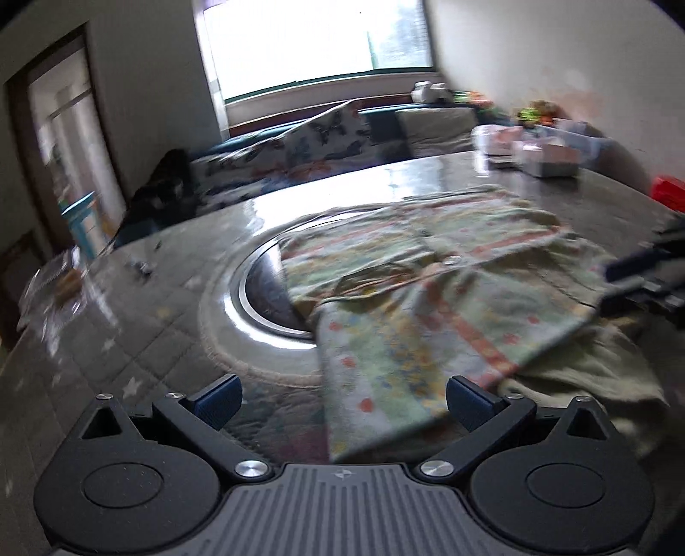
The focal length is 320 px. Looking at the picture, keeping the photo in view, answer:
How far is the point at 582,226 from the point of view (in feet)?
1.037

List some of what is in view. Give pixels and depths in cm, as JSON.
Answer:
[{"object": "round dark hob", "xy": [265, 291], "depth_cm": 31.2}]

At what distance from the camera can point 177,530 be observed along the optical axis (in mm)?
40

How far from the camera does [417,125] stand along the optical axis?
74.02 inches

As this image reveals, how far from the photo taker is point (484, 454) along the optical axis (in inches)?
2.59

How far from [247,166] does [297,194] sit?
1.391 m

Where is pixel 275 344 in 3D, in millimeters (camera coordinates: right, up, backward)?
(-55, -35, -246)

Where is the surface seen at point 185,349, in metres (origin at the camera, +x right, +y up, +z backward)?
(-0.141, -0.043, -0.255)

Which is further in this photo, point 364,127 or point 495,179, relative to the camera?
point 364,127

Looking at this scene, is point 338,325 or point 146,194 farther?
point 146,194

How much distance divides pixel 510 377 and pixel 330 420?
0.340ft

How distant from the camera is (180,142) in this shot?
169.6 centimetres

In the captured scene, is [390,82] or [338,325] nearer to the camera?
[338,325]

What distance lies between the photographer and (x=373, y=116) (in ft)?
6.122

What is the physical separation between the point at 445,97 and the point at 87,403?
8.417ft

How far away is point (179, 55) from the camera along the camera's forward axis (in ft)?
4.464

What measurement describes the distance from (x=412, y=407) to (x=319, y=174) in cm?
179.5

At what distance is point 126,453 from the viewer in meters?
0.056
